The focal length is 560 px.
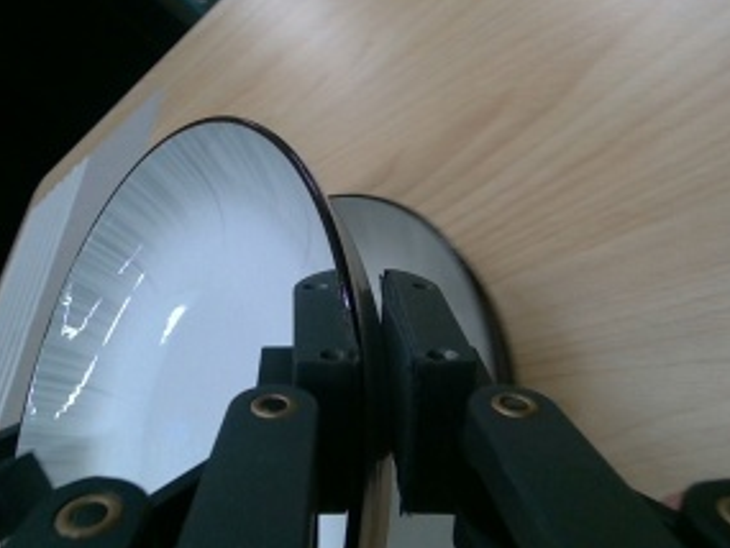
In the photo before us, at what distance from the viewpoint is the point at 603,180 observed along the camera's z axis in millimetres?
186

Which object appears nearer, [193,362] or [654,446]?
[654,446]

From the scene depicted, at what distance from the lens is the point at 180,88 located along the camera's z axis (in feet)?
1.663

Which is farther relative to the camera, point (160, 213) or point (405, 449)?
point (160, 213)

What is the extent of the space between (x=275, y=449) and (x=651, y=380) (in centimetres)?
12.3

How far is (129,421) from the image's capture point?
197 mm

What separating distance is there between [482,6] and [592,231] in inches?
5.54

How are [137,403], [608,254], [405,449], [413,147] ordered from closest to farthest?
[405,449] → [608,254] → [137,403] → [413,147]

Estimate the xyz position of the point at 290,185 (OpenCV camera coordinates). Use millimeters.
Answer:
(-20, -23, 146)

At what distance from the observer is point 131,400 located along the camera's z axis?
19.8 cm

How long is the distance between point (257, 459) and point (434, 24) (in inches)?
10.64

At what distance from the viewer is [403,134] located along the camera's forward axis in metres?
0.262

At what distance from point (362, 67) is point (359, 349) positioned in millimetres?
258

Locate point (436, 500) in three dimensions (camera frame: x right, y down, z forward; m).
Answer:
(0.010, 0.032, 0.078)

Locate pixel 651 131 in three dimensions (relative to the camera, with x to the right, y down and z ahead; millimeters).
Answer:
(89, -44, 182)

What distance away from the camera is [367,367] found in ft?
0.278

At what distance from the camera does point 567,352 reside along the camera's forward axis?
0.553 feet

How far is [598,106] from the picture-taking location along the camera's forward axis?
20.0 centimetres

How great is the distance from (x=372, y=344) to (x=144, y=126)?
0.516 metres

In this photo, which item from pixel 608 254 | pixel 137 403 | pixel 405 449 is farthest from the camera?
pixel 137 403

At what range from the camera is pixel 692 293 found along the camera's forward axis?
6.09 inches

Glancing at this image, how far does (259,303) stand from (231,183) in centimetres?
3.8
